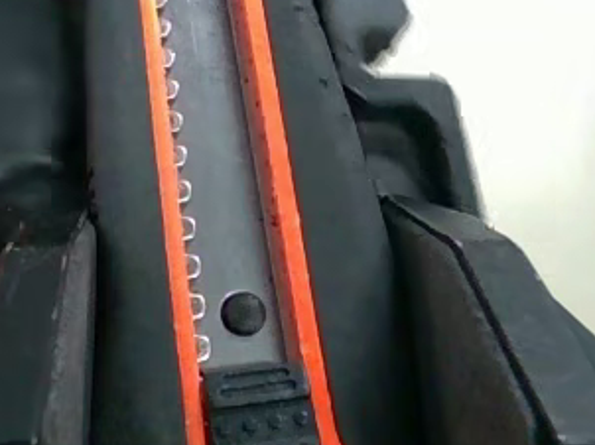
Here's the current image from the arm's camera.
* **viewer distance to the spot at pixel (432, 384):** 8 centimeters
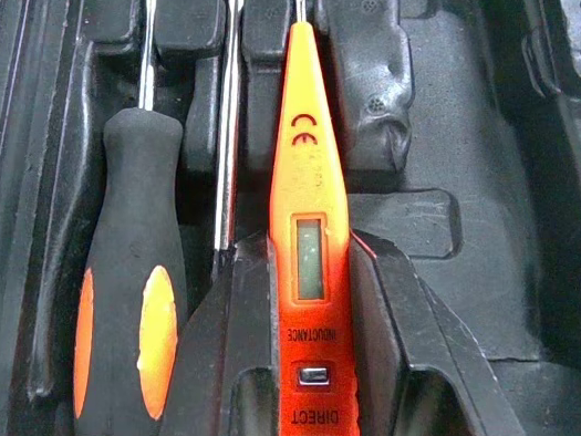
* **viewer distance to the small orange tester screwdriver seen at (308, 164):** 9 centimeters
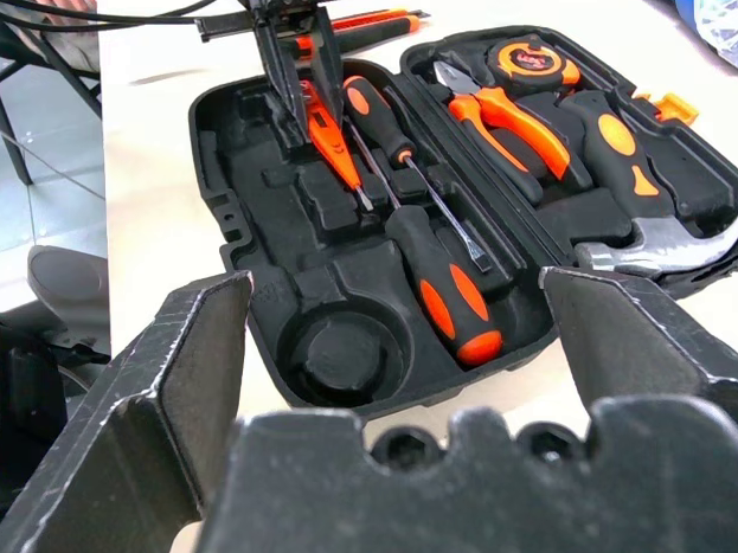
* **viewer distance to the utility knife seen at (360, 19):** 40 centimeters
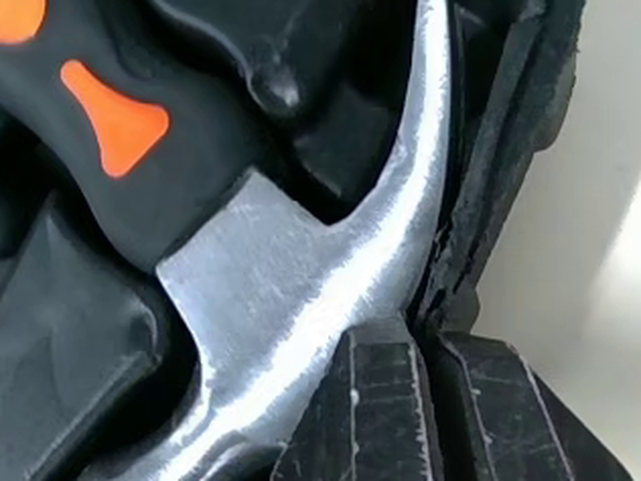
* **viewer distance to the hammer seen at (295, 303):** 11 centimeters
